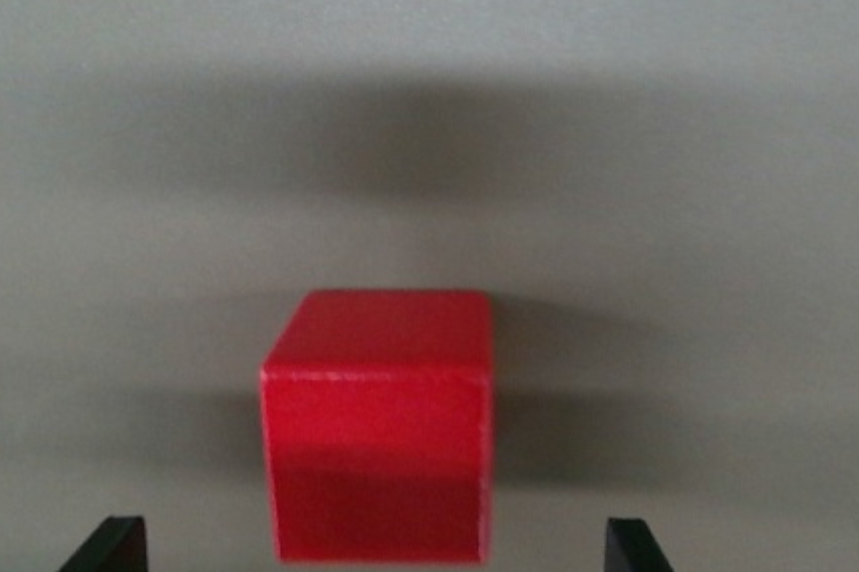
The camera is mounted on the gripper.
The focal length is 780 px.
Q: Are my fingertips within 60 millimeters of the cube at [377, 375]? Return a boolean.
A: True
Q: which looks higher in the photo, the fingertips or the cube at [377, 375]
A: The cube at [377, 375]
